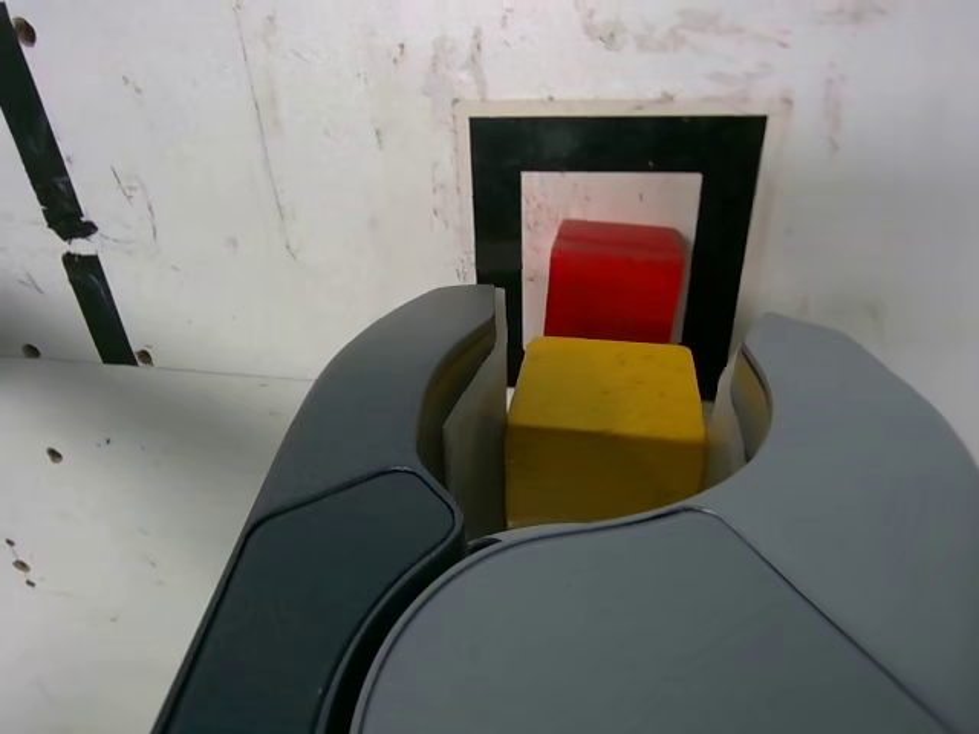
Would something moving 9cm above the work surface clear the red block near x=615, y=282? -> yes
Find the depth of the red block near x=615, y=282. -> 18.4cm
